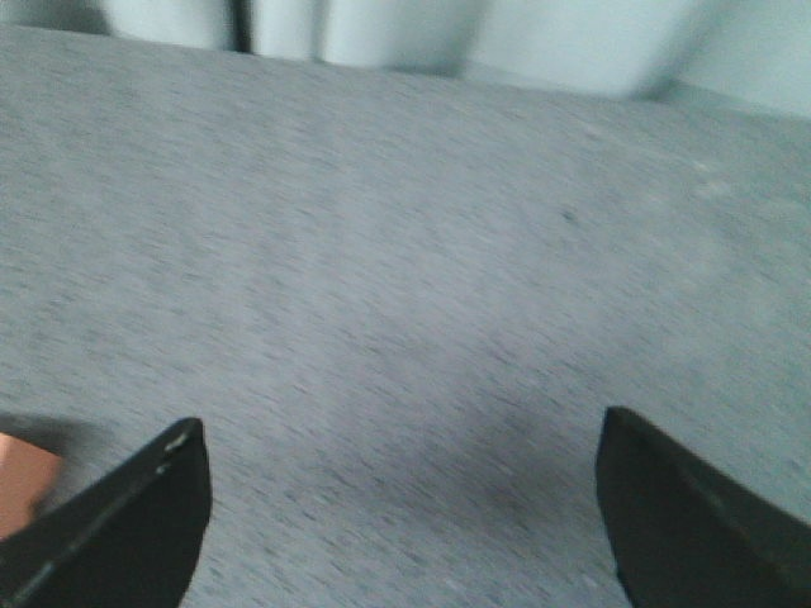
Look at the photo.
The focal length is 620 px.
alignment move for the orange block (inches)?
It needs 7.0 in left and 4.4 in down.

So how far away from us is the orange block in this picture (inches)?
It's about 11.6 in away.

